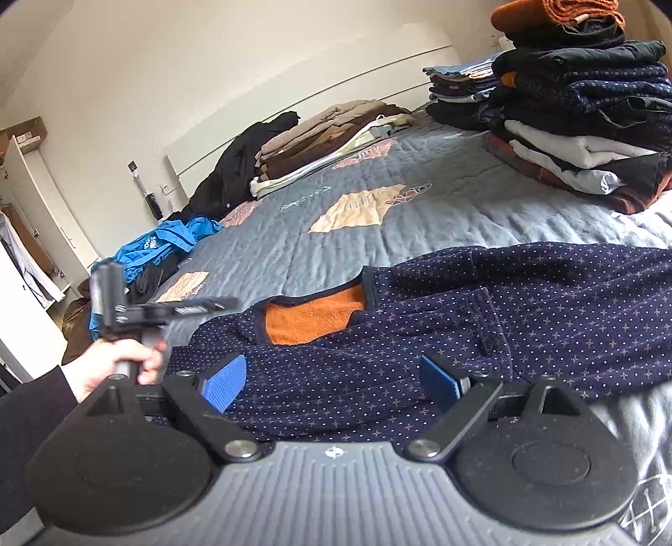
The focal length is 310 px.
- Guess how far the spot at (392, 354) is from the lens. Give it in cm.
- 26.4cm.
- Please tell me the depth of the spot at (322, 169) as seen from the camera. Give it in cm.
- 113.1cm.
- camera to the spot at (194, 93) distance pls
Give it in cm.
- 138.8cm.
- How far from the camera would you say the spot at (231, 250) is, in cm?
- 83.0cm.
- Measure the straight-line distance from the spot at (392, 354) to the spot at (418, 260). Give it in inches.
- 4.8in.
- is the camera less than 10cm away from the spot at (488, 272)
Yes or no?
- No.
